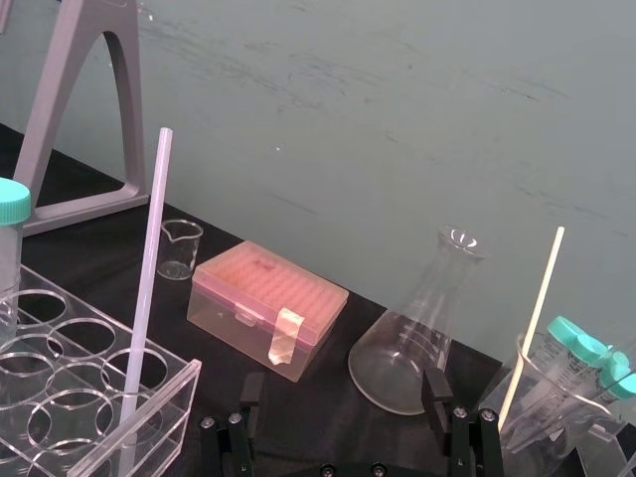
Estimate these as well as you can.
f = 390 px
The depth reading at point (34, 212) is 0.377 meters.
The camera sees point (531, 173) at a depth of 0.602 meters.
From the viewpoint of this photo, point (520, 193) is 0.616 meters away.
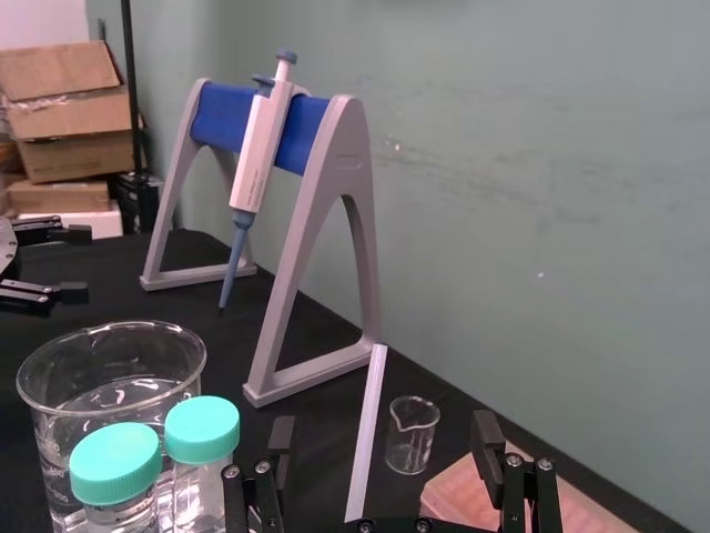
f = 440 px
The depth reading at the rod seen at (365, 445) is 0.186 meters.
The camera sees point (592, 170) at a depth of 0.570 meters.
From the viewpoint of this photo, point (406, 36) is 0.749 meters away.
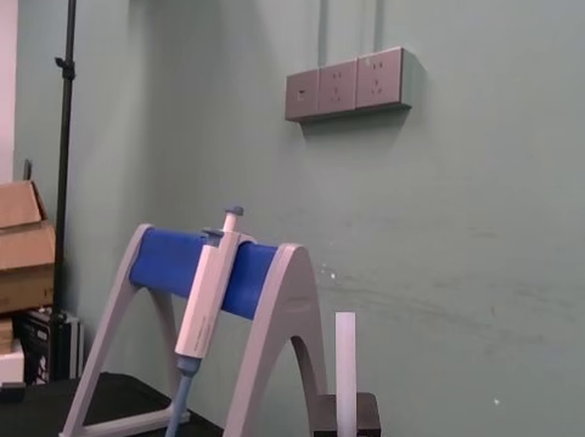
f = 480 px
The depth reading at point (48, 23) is 2.132 meters.
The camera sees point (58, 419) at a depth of 0.652 meters.
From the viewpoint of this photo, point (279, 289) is 0.404 meters away.
